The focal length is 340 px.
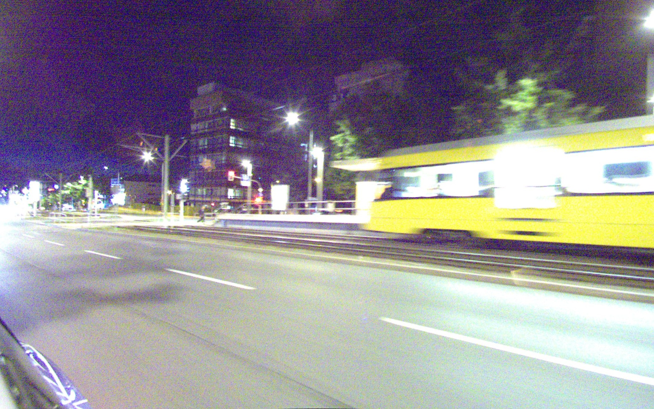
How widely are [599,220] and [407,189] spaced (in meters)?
5.76

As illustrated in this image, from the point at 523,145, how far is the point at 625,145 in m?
2.33

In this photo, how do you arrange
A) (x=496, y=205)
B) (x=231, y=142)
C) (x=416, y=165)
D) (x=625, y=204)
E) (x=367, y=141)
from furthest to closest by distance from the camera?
(x=231, y=142) → (x=367, y=141) → (x=416, y=165) → (x=496, y=205) → (x=625, y=204)

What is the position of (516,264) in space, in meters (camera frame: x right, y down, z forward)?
(5.09, 1.56, 8.89)

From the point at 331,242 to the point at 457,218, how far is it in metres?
5.60

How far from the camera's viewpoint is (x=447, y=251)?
38.1ft

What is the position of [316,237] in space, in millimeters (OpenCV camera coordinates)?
(-260, 1627, 16914)

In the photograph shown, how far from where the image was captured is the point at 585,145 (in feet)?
30.5

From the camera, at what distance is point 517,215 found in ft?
33.9

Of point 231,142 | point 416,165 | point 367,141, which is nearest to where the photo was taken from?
point 416,165

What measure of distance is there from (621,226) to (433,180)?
22.0 ft

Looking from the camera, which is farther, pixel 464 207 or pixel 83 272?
pixel 464 207

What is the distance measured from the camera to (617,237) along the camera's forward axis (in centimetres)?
875

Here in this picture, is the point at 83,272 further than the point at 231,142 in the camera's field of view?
No

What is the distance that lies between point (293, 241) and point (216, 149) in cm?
6800

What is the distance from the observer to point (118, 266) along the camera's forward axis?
29.2 ft

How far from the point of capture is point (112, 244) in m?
13.9

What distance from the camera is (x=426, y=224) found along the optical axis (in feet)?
40.5

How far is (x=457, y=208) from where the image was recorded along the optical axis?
37.9 ft

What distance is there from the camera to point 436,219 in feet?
39.7

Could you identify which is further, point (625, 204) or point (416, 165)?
point (416, 165)

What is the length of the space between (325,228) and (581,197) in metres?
13.1

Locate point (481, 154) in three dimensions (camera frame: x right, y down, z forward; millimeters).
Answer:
(5219, -1548, 11147)
